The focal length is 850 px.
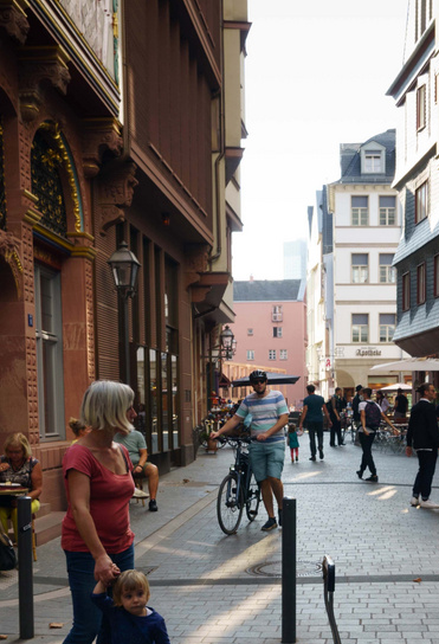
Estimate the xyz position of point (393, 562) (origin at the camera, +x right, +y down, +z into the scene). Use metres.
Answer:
(1.89, 2.62, 8.95)

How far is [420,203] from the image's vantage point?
120 feet

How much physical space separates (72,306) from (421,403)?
579 cm

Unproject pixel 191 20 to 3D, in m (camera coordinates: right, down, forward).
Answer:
(-0.62, -7.26, 22.37)

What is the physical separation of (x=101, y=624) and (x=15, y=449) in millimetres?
5487

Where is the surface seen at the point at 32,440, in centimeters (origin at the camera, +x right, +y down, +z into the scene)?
(-251, 161, 1166)

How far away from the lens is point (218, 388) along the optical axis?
4206 cm

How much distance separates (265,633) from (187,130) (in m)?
18.2

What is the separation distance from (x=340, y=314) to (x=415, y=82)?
2647 cm

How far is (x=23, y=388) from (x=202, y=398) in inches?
894

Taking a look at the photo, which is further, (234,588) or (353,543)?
(353,543)

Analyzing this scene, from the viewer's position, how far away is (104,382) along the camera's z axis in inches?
182

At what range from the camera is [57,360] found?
1398 cm

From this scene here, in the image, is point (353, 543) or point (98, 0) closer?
point (353, 543)

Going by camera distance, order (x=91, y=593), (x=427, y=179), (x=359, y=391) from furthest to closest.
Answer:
(x=427, y=179)
(x=359, y=391)
(x=91, y=593)

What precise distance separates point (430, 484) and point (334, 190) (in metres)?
50.3

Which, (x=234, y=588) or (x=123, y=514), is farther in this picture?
(x=234, y=588)

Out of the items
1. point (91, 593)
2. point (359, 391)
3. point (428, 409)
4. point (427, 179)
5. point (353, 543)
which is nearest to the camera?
point (91, 593)

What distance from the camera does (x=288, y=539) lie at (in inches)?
250

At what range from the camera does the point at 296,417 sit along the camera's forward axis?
128 feet

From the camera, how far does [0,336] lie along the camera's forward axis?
461 inches

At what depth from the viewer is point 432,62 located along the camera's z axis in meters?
32.9

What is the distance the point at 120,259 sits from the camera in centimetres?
1416
